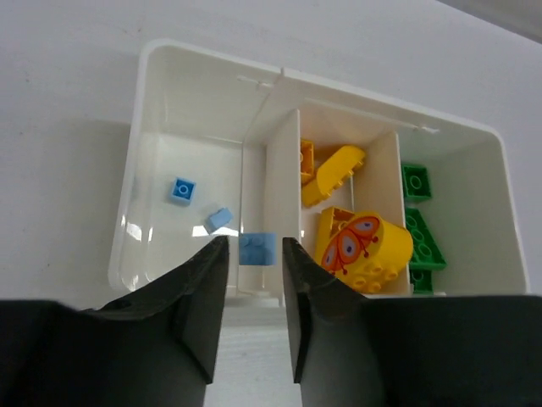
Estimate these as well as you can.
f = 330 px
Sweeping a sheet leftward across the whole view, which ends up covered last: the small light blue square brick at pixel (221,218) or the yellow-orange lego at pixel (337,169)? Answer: the small light blue square brick
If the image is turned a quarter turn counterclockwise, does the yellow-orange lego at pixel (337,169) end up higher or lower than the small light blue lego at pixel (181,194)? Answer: higher
